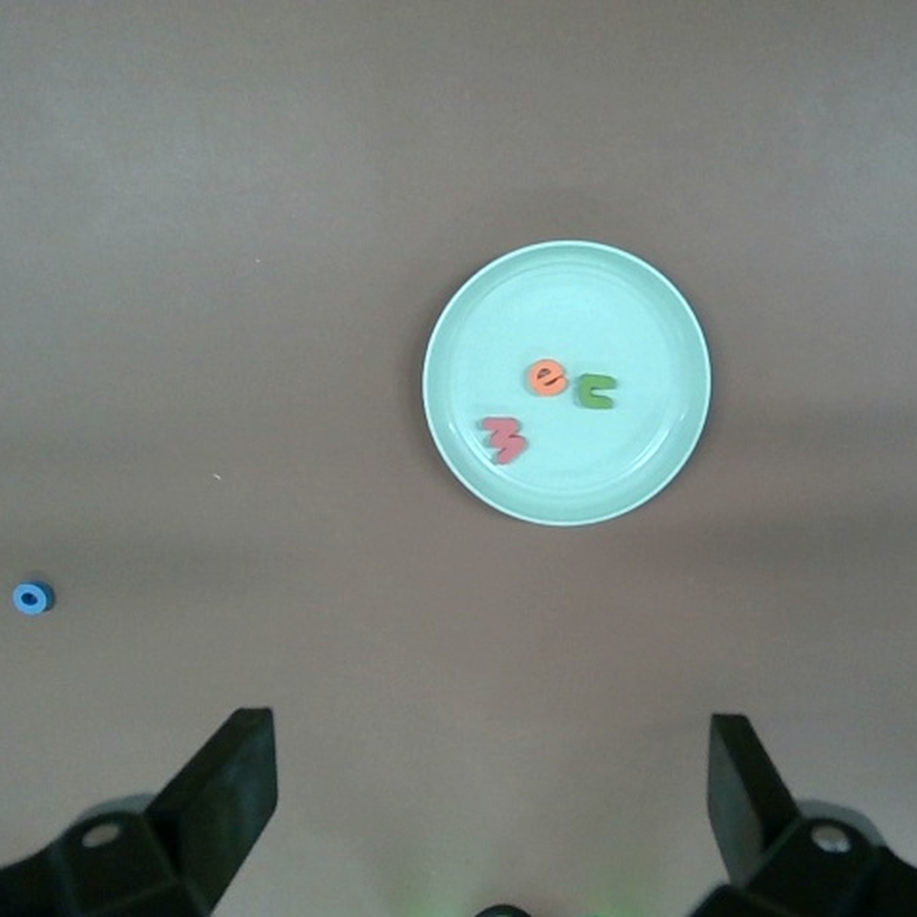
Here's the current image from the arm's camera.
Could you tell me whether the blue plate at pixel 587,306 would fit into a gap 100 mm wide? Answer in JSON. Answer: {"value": false}
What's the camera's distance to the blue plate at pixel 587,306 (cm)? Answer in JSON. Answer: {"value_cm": 51.6}
